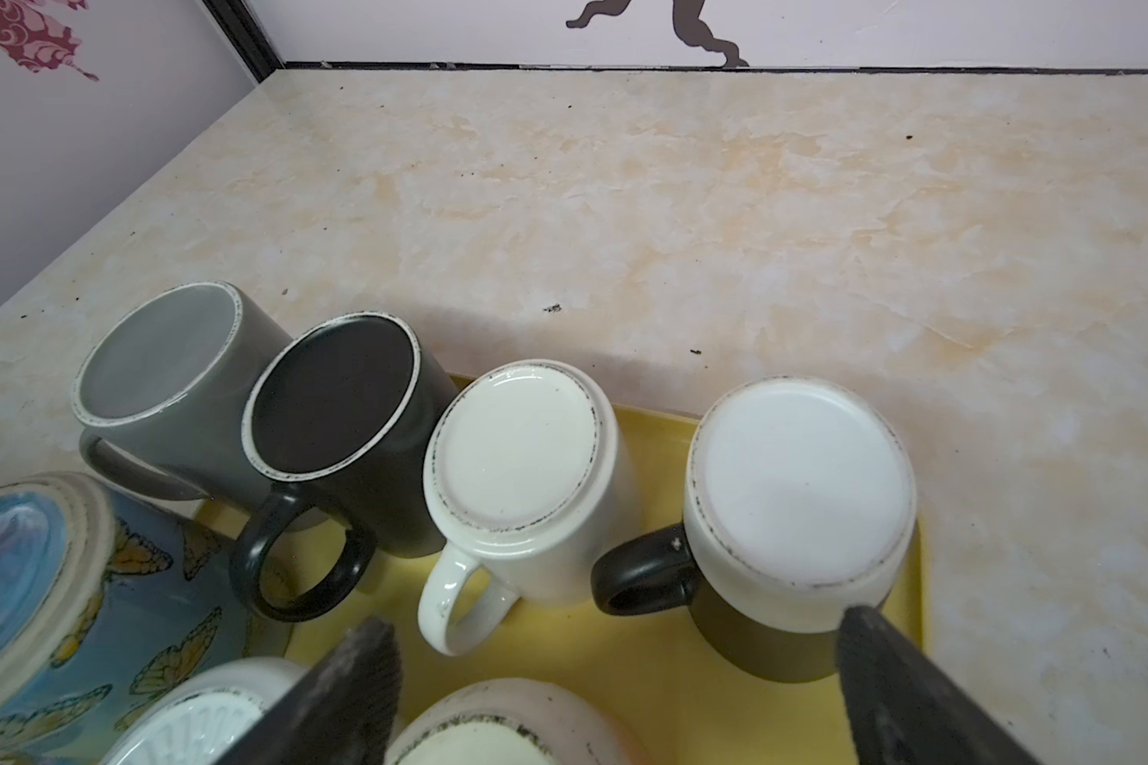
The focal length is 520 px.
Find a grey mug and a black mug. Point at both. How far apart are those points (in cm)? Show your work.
Grey mug: at (168, 375), depth ~ 22.9 cm
Black mug: at (350, 398), depth ~ 22.1 cm
Gap in the image plane ~ 8.4 cm
Depth gap = 22.9 - 22.1 = 0.8 cm
Total distance = sqrt(gap in the image plane**2 + depth gap**2) = sqrt(8.4**2 + 0.8**2) = 8.4 cm
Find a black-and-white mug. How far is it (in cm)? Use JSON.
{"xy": [790, 540], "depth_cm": 15.2}
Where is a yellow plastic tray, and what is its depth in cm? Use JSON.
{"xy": [749, 747], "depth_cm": 20.7}
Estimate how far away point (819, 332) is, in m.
0.32
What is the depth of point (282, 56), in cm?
72.2
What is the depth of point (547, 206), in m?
0.43
